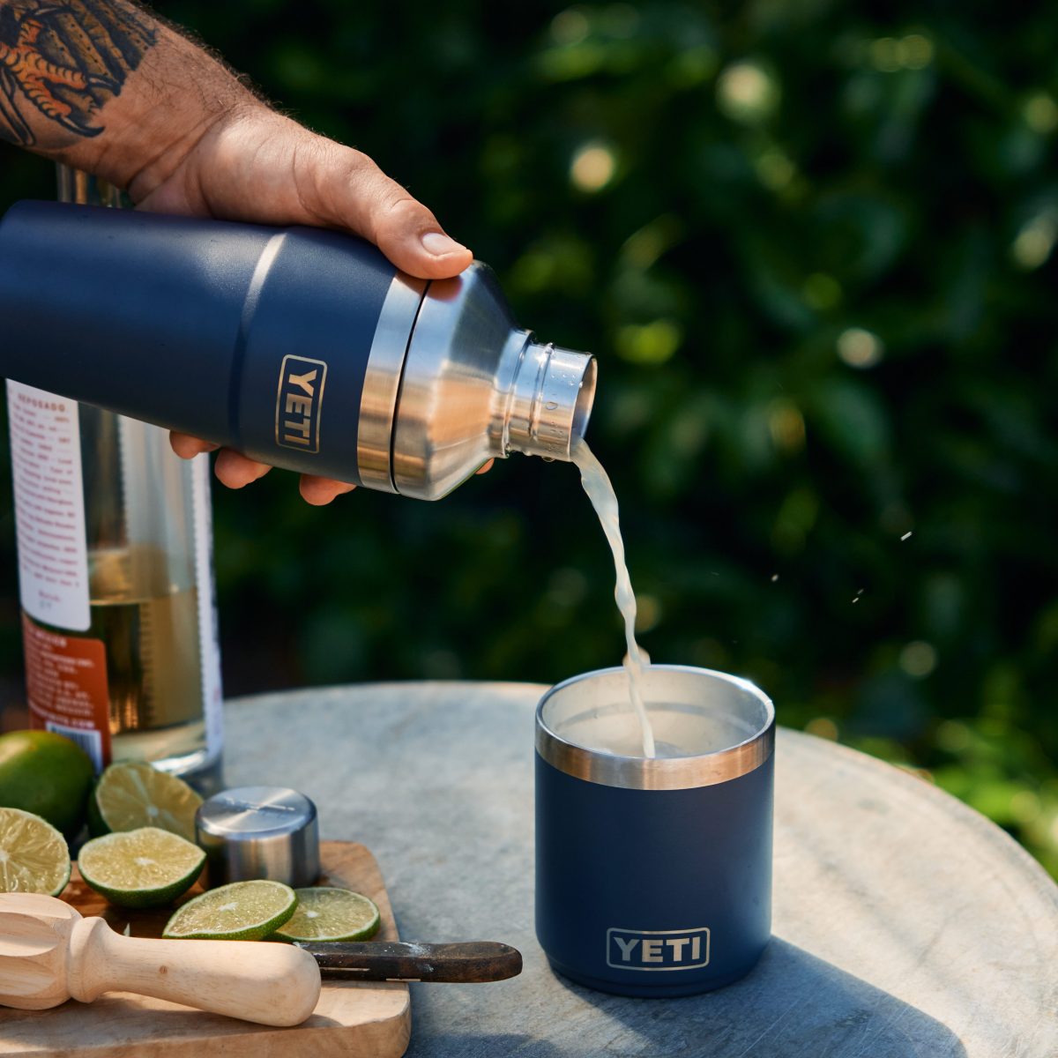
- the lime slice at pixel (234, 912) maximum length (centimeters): 5.1
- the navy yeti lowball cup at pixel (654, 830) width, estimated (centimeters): 8.7
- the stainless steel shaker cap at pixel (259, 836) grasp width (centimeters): 5.1
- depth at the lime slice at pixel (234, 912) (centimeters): 87.1
